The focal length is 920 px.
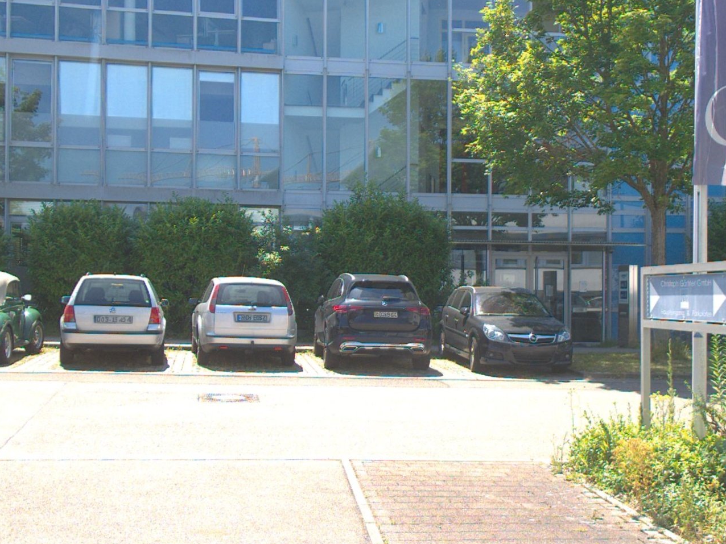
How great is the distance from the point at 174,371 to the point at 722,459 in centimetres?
997

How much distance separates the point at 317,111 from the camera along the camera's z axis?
26.2 meters

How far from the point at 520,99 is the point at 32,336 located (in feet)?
34.8

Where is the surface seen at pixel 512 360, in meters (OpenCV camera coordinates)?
(2.59, 1.46, 15.79)

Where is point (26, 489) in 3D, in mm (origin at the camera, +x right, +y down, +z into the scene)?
(-2418, 1489, 6655)

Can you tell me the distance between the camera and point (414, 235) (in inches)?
867

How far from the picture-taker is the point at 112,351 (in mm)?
15229

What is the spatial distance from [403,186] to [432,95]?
9.43 ft

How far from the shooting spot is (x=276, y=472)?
24.4ft

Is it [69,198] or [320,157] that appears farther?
[320,157]

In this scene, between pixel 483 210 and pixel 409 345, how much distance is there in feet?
37.7

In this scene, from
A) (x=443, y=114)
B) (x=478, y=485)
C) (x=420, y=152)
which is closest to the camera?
(x=478, y=485)

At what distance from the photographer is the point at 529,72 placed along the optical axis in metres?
17.3

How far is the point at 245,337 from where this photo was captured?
615 inches

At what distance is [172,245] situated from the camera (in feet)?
69.1

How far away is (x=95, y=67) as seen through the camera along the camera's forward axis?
25.0 m

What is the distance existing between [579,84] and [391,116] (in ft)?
36.8

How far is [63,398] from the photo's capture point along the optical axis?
11.7 m

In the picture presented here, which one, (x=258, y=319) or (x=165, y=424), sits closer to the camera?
(x=165, y=424)

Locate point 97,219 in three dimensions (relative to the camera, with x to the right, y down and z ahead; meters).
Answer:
(-6.23, -1.16, 21.67)

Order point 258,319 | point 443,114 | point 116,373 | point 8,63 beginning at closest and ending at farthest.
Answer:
point 116,373 → point 258,319 → point 8,63 → point 443,114

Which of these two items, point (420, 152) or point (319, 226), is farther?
point (420, 152)

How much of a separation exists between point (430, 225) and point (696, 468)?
16410mm
